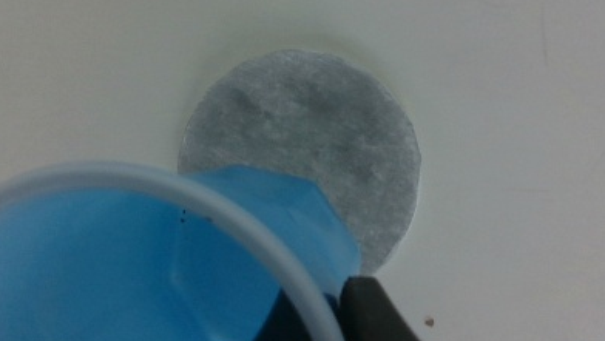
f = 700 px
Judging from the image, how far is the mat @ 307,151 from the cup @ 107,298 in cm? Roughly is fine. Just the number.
8
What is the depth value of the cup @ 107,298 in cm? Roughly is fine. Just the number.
18
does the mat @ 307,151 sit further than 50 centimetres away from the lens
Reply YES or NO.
NO
